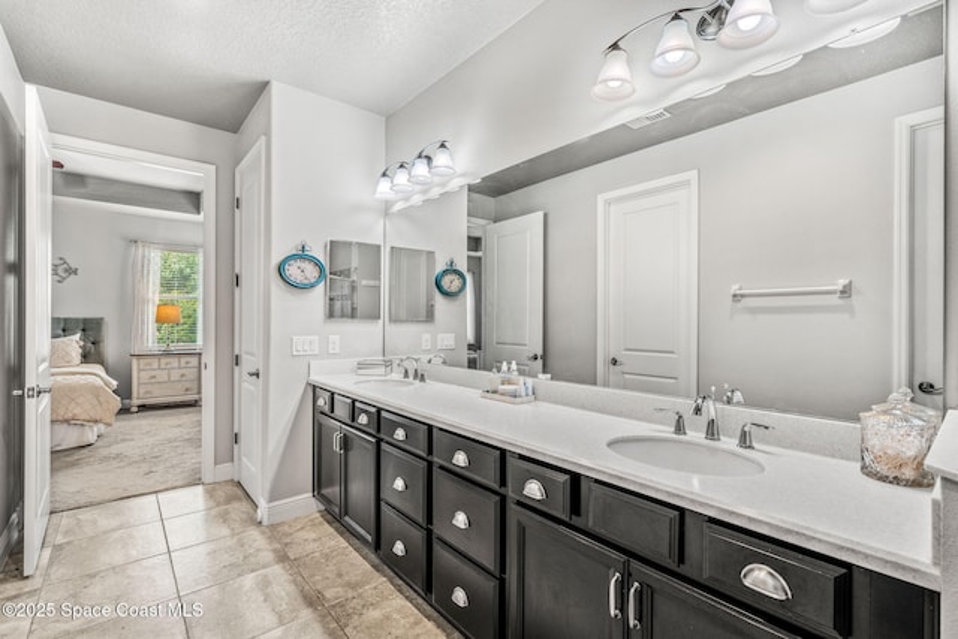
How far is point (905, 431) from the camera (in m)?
1.04
